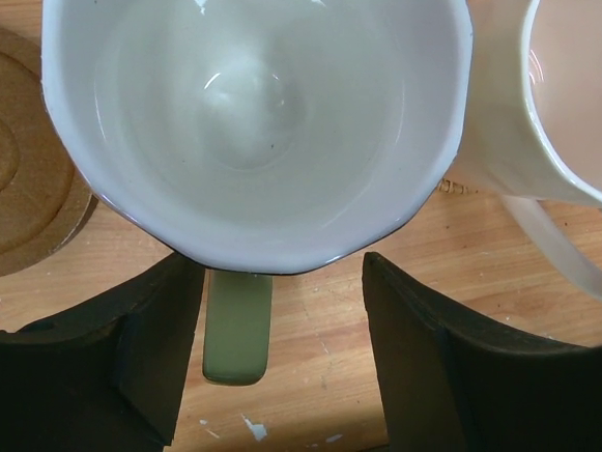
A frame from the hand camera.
Operator: How much more must the gripper move forward for its fingers to be level with the white cup seen at (260, 107) in centimeters? A rough figure will do.
Robot: 6
Operator: how much left or right till im lined up with the white cup seen at (260, 107)
(Unit: centimeters) A rough figure will do.
Robot: 1 left
Operator: What lateral offset do the fingertips have to make up to be aligned with the handle seen at (580, 271) in centimeters? A rough figure will do.
Robot: 12 right
